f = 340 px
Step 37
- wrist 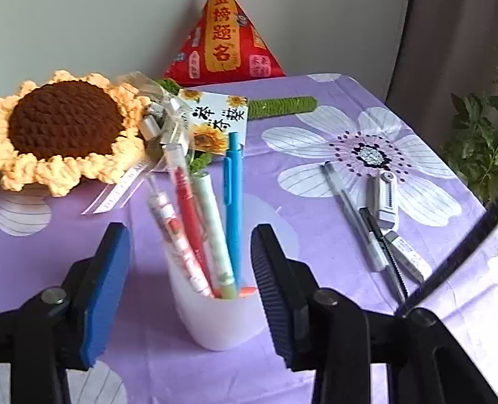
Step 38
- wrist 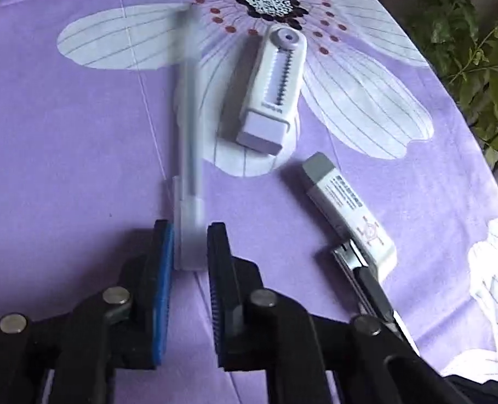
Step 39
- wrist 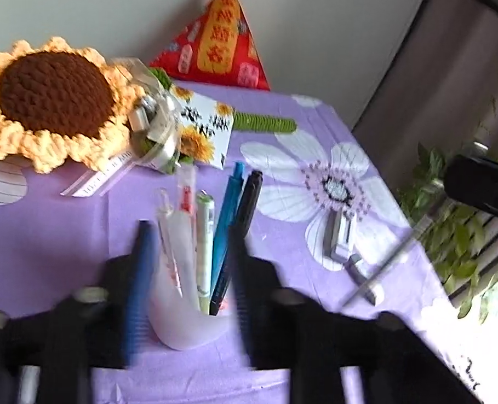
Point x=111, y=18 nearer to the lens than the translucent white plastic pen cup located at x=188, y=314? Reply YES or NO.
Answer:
NO
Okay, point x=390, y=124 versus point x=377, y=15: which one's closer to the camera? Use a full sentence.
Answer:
In the depth comparison of point x=390, y=124 and point x=377, y=15, the closer one is point x=377, y=15.
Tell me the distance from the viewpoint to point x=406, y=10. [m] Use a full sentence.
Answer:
The photo places point x=406, y=10 at a depth of 0.739 meters.
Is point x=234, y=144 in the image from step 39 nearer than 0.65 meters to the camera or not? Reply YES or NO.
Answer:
YES
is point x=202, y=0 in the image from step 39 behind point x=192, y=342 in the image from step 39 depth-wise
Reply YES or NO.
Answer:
YES
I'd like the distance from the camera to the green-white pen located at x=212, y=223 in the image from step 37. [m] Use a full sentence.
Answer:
From the lens, the green-white pen located at x=212, y=223 in the image from step 37 is about 0.197 meters away.
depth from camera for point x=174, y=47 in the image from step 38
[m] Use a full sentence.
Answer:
The photo places point x=174, y=47 in the image from step 38 at a depth of 0.161 meters.
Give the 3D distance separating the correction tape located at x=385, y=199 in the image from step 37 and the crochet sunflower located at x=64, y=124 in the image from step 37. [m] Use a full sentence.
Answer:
Measured point to point, the correction tape located at x=385, y=199 in the image from step 37 and the crochet sunflower located at x=64, y=124 in the image from step 37 are 0.340 meters apart.
